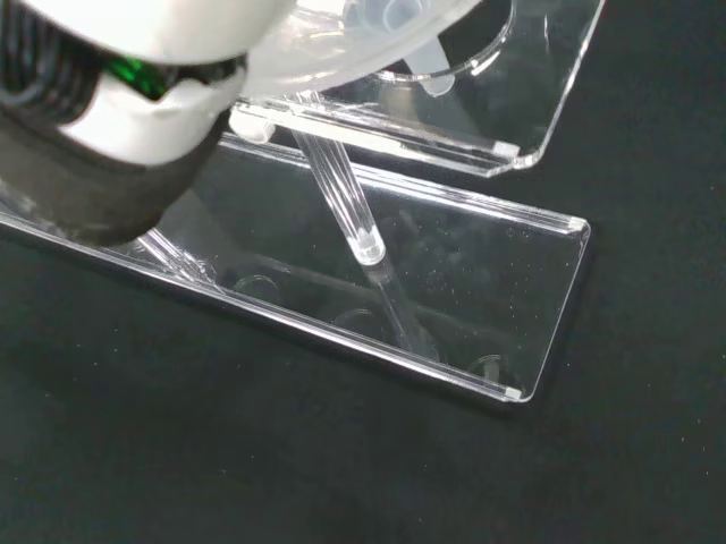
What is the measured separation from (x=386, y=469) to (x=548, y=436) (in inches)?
2.87

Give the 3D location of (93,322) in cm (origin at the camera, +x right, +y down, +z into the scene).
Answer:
(-15.0, 2.7, 38.4)

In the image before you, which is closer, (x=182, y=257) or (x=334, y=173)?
(x=334, y=173)

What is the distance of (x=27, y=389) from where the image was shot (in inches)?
14.76

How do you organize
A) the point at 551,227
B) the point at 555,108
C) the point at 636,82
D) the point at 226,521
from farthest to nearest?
1. the point at 636,82
2. the point at 551,227
3. the point at 226,521
4. the point at 555,108

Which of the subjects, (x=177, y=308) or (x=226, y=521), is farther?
(x=177, y=308)

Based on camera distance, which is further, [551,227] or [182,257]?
[182,257]

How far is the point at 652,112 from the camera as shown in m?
0.36

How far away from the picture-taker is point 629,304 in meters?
0.32

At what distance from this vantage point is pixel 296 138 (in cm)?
26.5

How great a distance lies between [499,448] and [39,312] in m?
0.27

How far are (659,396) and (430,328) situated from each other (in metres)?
0.10

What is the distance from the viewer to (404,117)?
173 millimetres

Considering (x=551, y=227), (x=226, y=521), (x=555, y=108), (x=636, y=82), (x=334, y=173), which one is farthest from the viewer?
(x=636, y=82)

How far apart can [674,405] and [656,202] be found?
101mm

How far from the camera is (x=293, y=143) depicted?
0.41 metres

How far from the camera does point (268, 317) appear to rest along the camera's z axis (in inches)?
14.19

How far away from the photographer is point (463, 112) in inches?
6.69

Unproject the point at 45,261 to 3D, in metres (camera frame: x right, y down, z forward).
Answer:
(-0.188, -0.007, 0.411)

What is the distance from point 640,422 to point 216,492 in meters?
0.19

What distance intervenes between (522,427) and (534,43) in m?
0.19

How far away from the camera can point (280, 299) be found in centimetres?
36.3

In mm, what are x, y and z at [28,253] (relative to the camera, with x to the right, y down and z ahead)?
(-201, -12, 417)
